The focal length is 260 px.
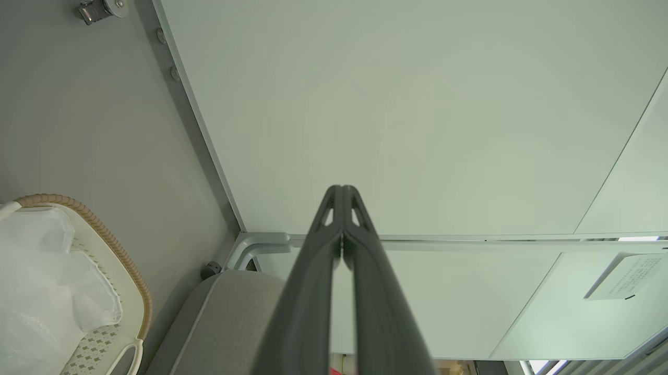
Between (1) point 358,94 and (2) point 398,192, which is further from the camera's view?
(2) point 398,192

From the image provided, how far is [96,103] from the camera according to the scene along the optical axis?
502mm

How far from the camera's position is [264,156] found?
75.6 cm

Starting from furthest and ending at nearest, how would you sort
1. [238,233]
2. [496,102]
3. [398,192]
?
1. [238,233]
2. [398,192]
3. [496,102]

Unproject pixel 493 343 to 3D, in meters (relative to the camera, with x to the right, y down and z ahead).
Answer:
(0.744, 0.684, 1.156)

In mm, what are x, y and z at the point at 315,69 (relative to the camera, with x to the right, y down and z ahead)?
(-46, -318, 620)

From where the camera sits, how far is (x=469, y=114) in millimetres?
629

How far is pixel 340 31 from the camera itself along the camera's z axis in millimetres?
573

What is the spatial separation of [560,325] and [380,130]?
3.830ft

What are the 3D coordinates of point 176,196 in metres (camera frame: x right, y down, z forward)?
(-0.456, -0.005, 0.721)

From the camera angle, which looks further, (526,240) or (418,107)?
(526,240)

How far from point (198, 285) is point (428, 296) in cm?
83.8

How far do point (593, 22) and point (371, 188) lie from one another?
2.041 ft

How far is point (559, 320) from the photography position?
3.347 ft

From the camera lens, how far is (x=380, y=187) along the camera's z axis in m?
0.782

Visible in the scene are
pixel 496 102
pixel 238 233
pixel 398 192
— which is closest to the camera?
pixel 496 102

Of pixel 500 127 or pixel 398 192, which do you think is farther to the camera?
pixel 398 192

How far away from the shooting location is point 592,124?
602mm

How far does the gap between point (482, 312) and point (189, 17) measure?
1395 millimetres

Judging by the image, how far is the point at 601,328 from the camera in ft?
3.391

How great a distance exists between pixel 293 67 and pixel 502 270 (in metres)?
0.952

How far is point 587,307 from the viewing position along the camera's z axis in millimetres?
963

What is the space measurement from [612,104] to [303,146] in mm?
779
